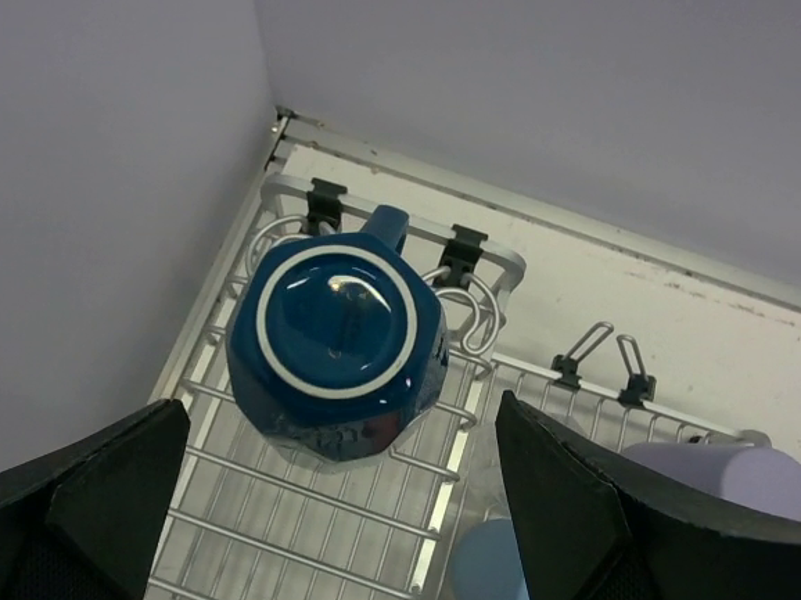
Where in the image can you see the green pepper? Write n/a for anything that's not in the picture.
n/a

Is there a dark blue mug in this image?
yep

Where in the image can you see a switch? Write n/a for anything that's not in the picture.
n/a

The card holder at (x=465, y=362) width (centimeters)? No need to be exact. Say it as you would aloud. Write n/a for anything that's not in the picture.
n/a

